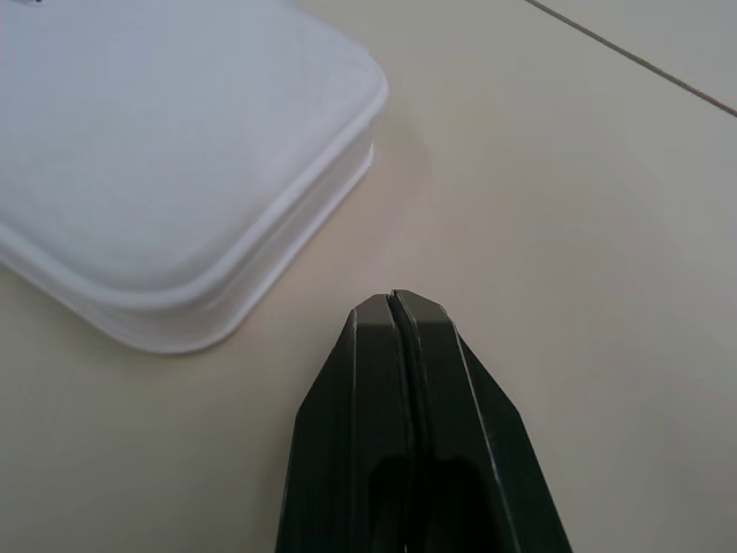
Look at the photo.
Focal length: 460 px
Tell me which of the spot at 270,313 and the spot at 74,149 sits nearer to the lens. spot at 74,149
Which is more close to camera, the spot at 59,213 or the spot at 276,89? spot at 59,213
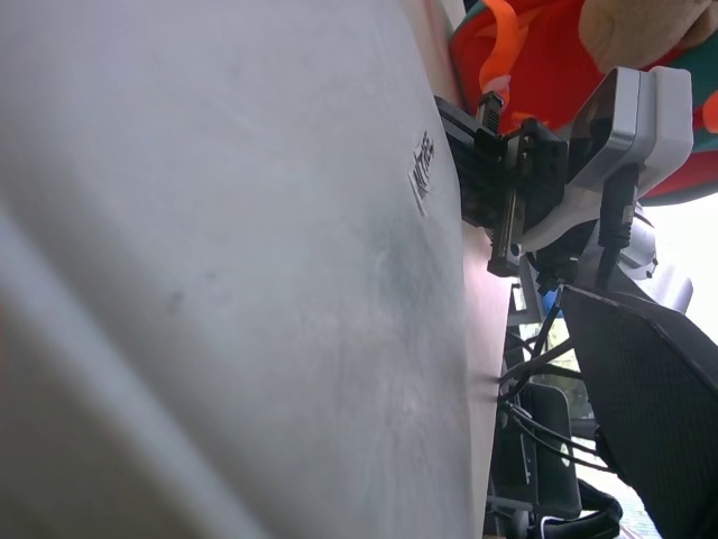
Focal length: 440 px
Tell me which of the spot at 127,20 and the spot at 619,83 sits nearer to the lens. spot at 127,20
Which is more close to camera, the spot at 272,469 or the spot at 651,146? spot at 272,469
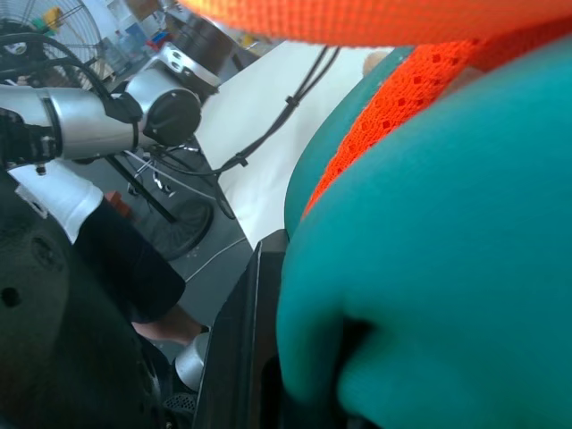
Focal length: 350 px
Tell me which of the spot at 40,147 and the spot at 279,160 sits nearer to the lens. spot at 40,147
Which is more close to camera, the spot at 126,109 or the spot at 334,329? spot at 334,329
